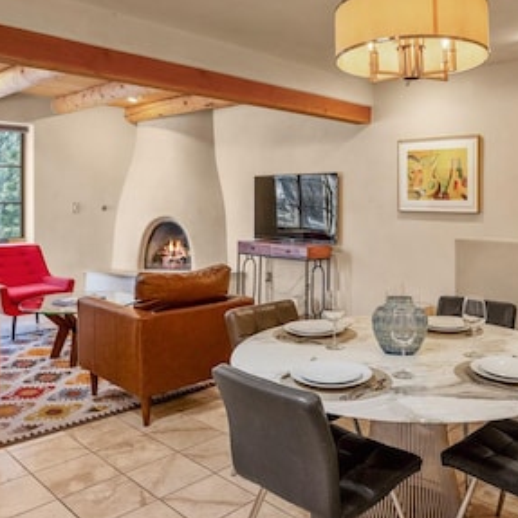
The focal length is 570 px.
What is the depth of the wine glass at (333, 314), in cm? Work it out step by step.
Edge pixels: (327, 288), (339, 347)
Actual span ~ 26.0 cm
Apparent span = sqrt((339 - 327)**2 + (347 - 288)**2) = 60 px
Distance = focal length * actual span / apparent span = 570 * 26.0 / 60 = 247.0 cm
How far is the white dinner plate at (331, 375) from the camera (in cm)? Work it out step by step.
Edge pixels: (288, 374), (373, 374)
Actual span ~ 28.5 cm
Apparent span = 373 - 288 = 85 px
Distance = focal length * actual span / apparent span = 570 * 28.5 / 85 = 191.1 cm
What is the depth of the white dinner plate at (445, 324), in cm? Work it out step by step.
Edge pixels: (427, 324), (469, 325)
Actual span ~ 19.5 cm
Apparent span = sqrt((469 - 427)**2 + (325 - 324)**2) = 42 px
Distance = focal length * actual span / apparent span = 570 * 19.5 / 42 = 264.6 cm
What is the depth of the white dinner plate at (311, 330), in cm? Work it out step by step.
Edge pixels: (282, 326), (348, 326)
Actual span ~ 29.6 cm
Apparent span = 348 - 282 = 66 px
Distance = focal length * actual span / apparent span = 570 * 29.6 / 66 = 255.6 cm
